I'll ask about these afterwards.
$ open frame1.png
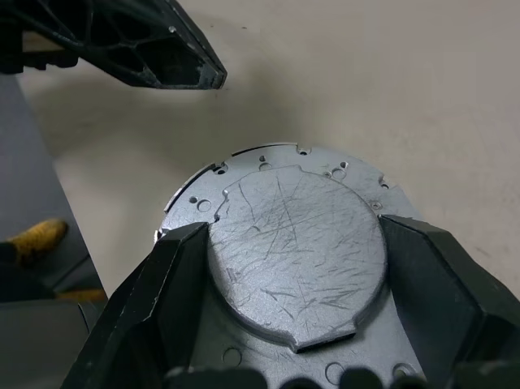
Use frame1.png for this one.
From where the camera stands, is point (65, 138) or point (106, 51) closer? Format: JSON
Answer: {"answer": "point (106, 51)"}
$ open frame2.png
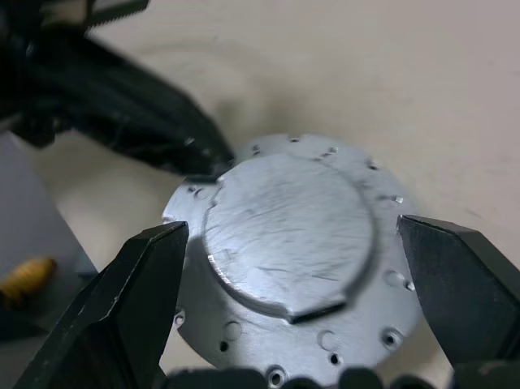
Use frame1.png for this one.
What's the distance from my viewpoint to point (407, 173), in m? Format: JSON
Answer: {"answer_m": 0.147}
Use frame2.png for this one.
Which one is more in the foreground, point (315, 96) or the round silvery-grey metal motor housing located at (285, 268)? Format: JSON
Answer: {"answer": "round silvery-grey metal motor housing located at (285, 268)"}
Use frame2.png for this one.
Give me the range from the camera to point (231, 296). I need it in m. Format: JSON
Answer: {"answer_m": 0.093}
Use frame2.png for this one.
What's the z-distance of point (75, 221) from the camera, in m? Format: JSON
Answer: {"answer_m": 0.160}
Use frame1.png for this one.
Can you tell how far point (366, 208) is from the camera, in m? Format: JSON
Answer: {"answer_m": 0.100}
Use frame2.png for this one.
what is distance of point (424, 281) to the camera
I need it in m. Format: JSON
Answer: {"answer_m": 0.086}
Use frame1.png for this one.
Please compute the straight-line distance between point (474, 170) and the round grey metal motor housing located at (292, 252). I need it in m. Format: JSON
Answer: {"answer_m": 0.107}
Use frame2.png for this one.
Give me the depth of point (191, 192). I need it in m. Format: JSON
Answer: {"answer_m": 0.115}
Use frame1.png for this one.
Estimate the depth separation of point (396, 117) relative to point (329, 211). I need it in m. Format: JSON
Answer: {"answer_m": 0.064}
